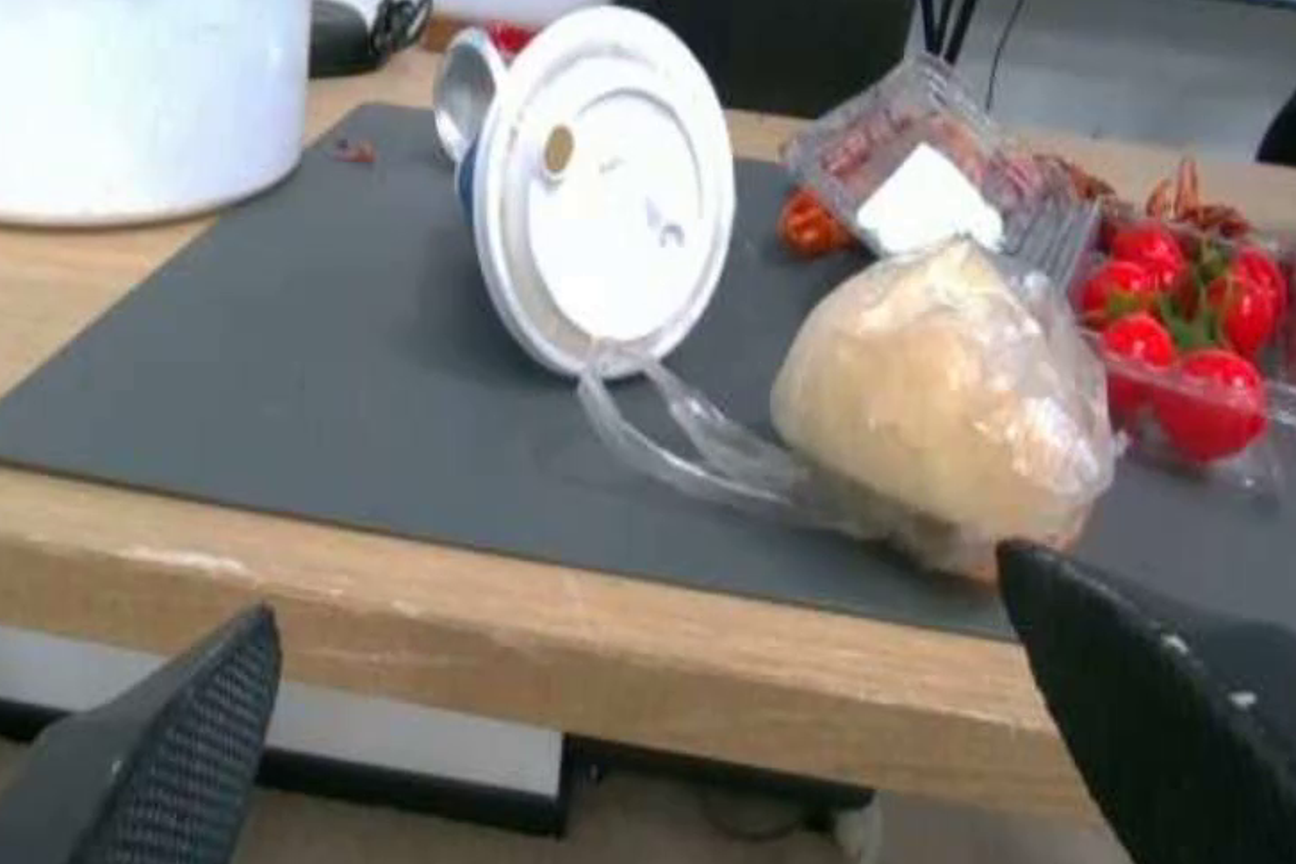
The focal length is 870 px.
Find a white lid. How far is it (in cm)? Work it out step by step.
Position in the image: (605, 159)
Endpoints: (474, 213), (731, 161)
Apparent span = √((731 - 474)² + (213 - 161)²) = 262 px
Actual span ≈ 8.8 cm
Distance from the camera = focal length · actual span / apparent span = 870 · 8.8 / 262 = 29.2 cm
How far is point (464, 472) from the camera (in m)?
0.252
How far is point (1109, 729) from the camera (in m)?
0.096
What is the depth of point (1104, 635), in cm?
9.6
